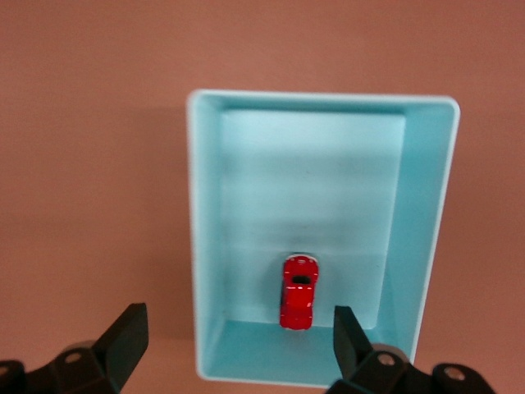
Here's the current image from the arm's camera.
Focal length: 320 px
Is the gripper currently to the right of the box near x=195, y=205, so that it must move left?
yes
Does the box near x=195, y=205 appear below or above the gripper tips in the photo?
above
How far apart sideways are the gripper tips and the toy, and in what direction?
5.7 centimetres to the right
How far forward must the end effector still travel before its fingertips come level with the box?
16.3 centimetres
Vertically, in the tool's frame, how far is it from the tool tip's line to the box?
3.4 centimetres up
